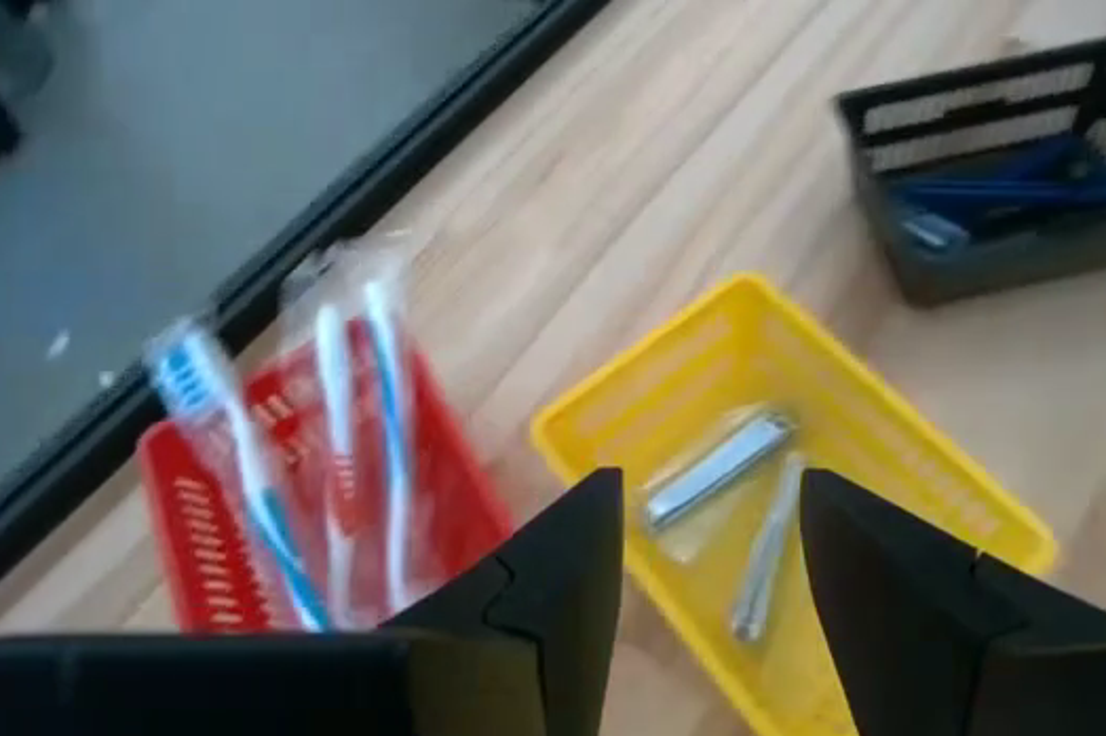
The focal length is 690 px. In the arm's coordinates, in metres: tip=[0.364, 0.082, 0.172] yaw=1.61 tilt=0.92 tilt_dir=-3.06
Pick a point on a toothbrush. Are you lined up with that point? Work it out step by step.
Toothbrush: pixel (195, 382)
Spot straight below the gripper: (713, 662)
Offset right in the image ≈ -0.193 m
Offset up in the image ≈ 0.099 m
Image right, in the arm's axes = (cos(yaw), sin(yaw)) = (cos(1.61), sin(1.61)) = (-0.039, 0.999)
Image up, in the arm's axes = (-sin(yaw), cos(yaw)) = (-0.999, -0.039)
Move = offset right * image right + offset up * image up = -0.193 * (-0.039, 0.999) + 0.099 * (-0.999, -0.039) = (-0.091, -0.197) m
Goal = tip + move = (0.364, 0.082) + (-0.091, -0.197) = (0.273, -0.115) m
Length of the move = sqrt((-0.091)^2 + (-0.197)^2) = 0.217 m
Lined up (within 0.02 m)? 0.217 >= 0.02, so no
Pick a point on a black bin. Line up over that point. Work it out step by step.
Black bin: pixel (1092, 95)
Spot straight below the gripper: (713, 662)
Offset right in the image ≈ 0.209 m
Offset up in the image ≈ 0.271 m
Image right, in the arm's axes = (cos(yaw), sin(yaw)) = (cos(1.61), sin(1.61)) = (-0.039, 0.999)
Image up, in the arm's axes = (-sin(yaw), cos(yaw)) = (-0.999, -0.039)
Move = offset right * image right + offset up * image up = 0.209 * (-0.039, 0.999) + 0.271 * (-0.999, -0.039) = (-0.279, 0.198) m
Goal = tip + move = (0.364, 0.082) + (-0.279, 0.198) = (0.085, 0.280) m
Length of the move = sqrt((-0.279)^2 + 0.198^2) = 0.342 m
Lined up to begin with (within 0.02 m)? 0.342 >= 0.02, so no
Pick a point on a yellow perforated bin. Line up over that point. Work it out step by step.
Yellow perforated bin: pixel (739, 355)
Spot straight below the gripper: (713, 662)
Offset right in the image ≈ 0.018 m
Offset up in the image ≈ 0.133 m
Image right, in the arm's axes = (cos(yaw), sin(yaw)) = (cos(1.61), sin(1.61)) = (-0.039, 0.999)
Image up, in the arm's axes = (-sin(yaw), cos(yaw)) = (-0.999, -0.039)
Move = offset right * image right + offset up * image up = 0.018 * (-0.039, 0.999) + 0.133 * (-0.999, -0.039) = (-0.134, 0.013) m
Goal = tip + move = (0.364, 0.082) + (-0.134, 0.013) = (0.230, 0.095) m
Length of the move = sqrt((-0.134)^2 + 0.013^2) = 0.135 m
Lined up to begin with (within 0.02 m)? 0.135 >= 0.02, so no
